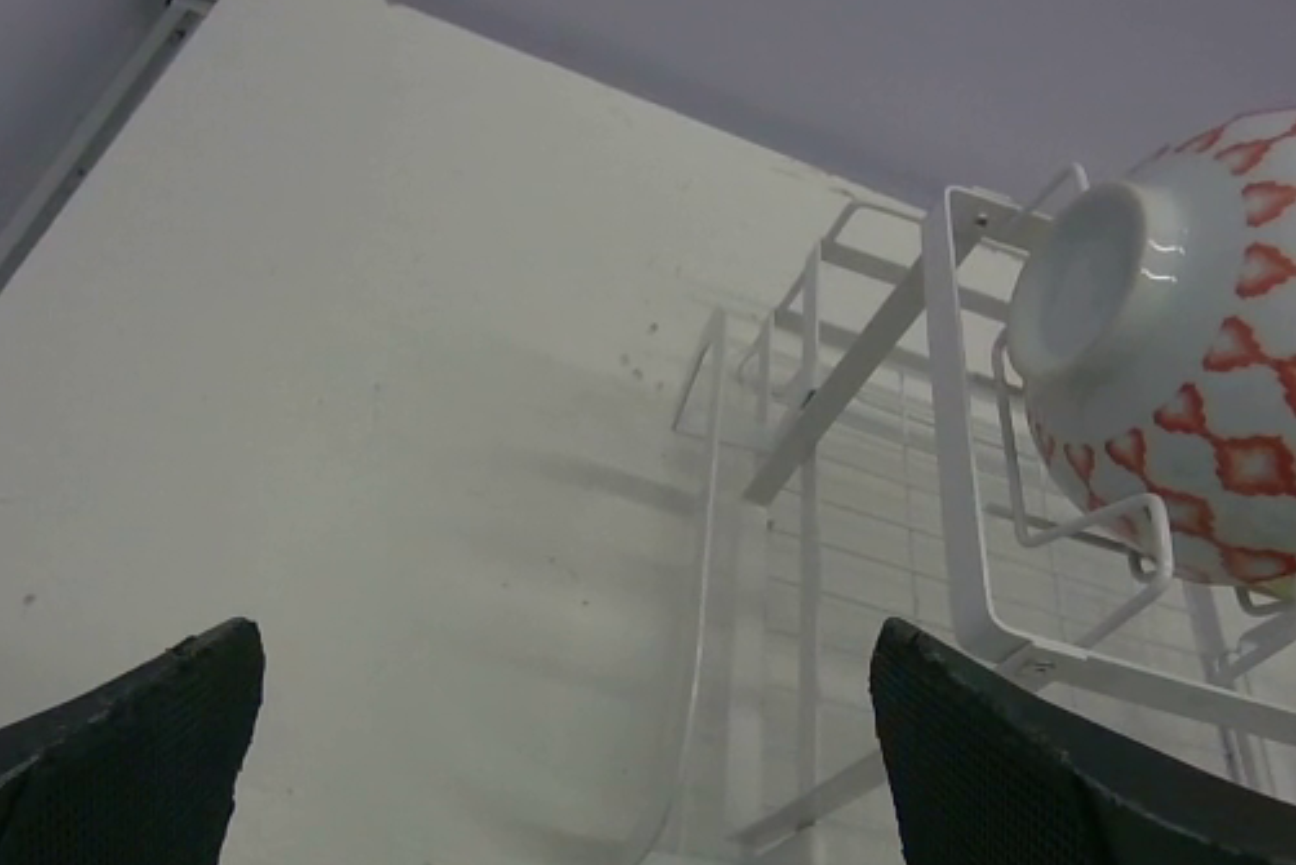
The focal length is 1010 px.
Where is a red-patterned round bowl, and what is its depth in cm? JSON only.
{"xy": [1217, 316], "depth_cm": 20.9}
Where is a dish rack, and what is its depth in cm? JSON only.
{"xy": [871, 491], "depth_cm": 56.7}
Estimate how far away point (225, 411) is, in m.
0.474
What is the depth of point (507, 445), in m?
0.511
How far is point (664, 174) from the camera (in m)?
0.656
